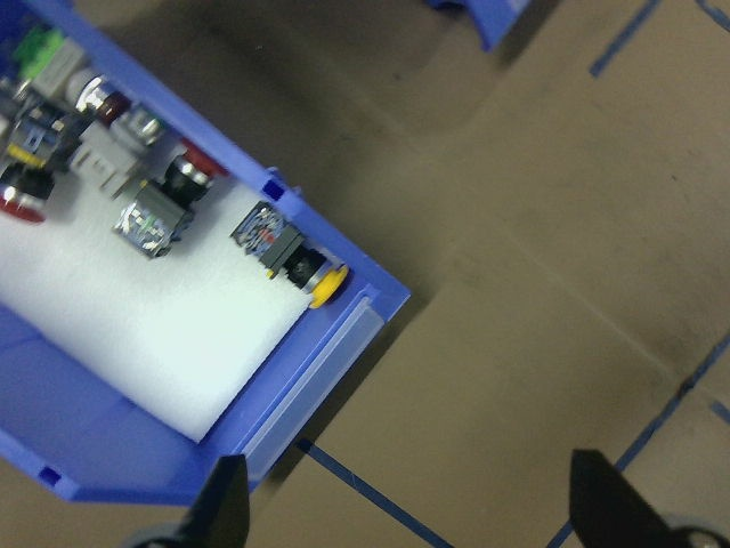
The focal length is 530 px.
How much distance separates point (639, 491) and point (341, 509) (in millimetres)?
256

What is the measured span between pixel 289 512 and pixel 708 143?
1.512 feet

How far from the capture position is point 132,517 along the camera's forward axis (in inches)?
16.47

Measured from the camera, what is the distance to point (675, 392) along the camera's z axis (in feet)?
1.468

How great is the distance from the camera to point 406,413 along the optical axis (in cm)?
43.5

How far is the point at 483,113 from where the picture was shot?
1.377 ft

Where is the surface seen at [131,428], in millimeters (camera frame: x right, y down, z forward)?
(-166, 109, 368)

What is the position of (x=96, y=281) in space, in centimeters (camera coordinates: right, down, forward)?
(-20.6, 0.6, 39.8)

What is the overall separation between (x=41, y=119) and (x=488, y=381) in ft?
1.238

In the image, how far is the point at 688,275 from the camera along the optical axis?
0.441 meters

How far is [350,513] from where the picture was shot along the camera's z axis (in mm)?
438

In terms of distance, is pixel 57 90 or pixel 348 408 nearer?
pixel 57 90

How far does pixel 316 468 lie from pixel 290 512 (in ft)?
0.140

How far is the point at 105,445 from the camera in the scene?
0.326 m

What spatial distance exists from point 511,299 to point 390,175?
0.142 metres

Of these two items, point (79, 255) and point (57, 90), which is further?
point (79, 255)

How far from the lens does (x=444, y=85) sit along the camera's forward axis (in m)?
0.416

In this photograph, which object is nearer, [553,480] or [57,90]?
[57,90]

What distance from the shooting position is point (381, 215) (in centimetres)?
42.1

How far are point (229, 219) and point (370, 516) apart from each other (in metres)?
0.269

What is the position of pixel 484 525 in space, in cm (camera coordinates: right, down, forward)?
(9.7, 21.4, 44.6)
